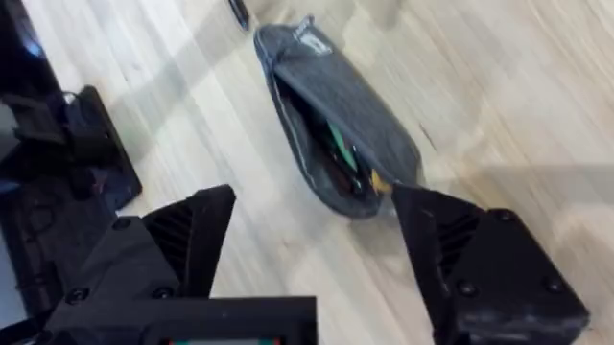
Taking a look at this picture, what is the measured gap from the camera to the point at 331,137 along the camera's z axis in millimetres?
380

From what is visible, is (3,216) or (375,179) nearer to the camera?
(375,179)

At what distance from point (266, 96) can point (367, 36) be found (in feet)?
0.462

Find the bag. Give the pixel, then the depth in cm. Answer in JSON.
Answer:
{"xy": [357, 105], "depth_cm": 32.8}

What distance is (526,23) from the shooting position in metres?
0.327

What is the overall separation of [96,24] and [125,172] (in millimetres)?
248

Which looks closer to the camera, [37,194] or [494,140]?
[494,140]

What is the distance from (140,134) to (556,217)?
52.9cm

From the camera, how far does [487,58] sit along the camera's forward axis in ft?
1.115

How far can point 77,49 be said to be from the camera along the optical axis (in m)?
0.578

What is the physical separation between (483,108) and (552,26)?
91 millimetres

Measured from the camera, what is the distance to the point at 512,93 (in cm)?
33.2

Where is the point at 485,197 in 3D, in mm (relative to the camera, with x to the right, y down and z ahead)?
(171, 30, 343)

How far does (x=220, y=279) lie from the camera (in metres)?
0.471

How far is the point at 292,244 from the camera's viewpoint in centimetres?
42.8

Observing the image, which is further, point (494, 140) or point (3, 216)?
point (3, 216)

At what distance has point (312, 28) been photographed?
0.390 meters

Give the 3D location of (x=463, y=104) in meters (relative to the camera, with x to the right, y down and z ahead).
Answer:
(0.152, -0.062, 0.349)
